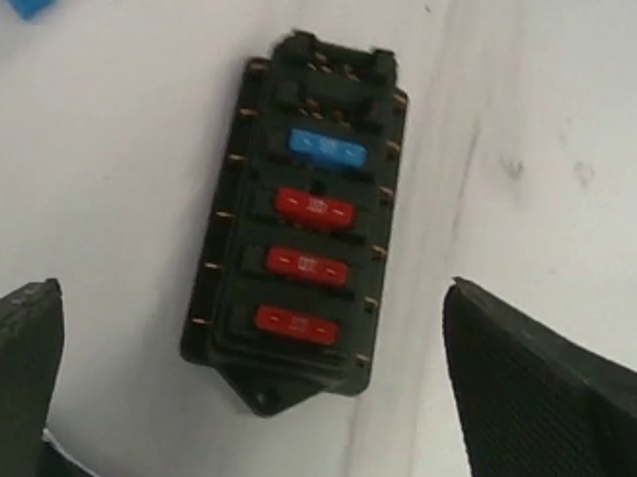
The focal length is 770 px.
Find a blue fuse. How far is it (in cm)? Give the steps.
Location: (332, 152)
Edge pixels: (290, 141), (365, 161)
Size in the image = sqrt((365 - 290)^2 + (161 - 141)^2) = 78 px
Actual size ≈ 2.0 cm
Distance = focal length * actual size / size in the image = 770 * 2.0 / 78 = 19.7 cm
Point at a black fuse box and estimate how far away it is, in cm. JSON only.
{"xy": [283, 312], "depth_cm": 18.1}
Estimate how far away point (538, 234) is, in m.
0.234
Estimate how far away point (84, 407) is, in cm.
20.4
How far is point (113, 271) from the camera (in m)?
0.217
